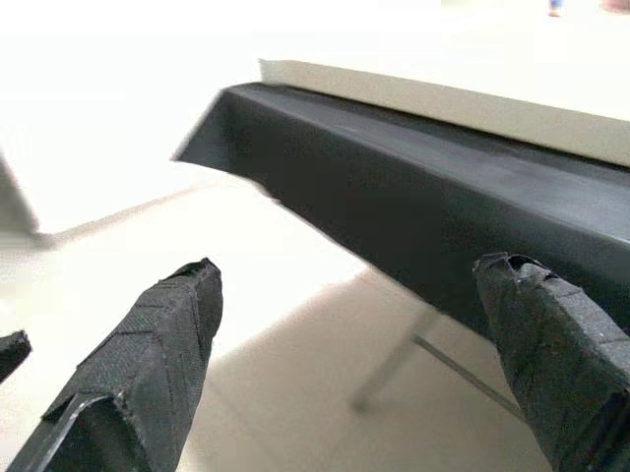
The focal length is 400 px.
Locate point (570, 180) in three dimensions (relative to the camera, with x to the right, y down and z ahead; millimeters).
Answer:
(137, -27, 213)

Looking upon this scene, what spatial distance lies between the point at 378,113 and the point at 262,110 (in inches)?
3.72

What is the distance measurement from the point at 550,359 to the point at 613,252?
0.128 m

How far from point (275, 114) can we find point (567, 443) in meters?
0.285

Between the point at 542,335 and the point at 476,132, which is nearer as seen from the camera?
the point at 542,335

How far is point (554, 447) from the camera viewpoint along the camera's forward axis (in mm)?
71

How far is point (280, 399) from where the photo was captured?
836 millimetres

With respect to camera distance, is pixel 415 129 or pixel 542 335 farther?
pixel 415 129

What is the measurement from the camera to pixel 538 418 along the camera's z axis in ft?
0.248

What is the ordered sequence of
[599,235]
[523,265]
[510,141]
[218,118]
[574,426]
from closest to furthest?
[574,426] < [523,265] < [599,235] < [510,141] < [218,118]

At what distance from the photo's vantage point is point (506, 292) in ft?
0.286

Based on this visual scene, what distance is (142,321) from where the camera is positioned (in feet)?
0.234

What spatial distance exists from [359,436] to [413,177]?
0.694 metres

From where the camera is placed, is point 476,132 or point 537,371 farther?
point 476,132

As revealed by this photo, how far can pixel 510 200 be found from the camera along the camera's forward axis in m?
0.192

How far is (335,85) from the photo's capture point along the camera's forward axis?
0.331 metres

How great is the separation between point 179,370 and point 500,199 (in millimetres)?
173

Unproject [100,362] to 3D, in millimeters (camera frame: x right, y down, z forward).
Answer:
(-34, 21, 63)

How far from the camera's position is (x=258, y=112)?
32.8 cm

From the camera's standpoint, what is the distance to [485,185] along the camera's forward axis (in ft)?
0.689

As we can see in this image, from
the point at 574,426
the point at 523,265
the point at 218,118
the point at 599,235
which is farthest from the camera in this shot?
the point at 218,118

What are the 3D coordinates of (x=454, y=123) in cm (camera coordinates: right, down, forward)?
(9.8, -7.6, 28.1)
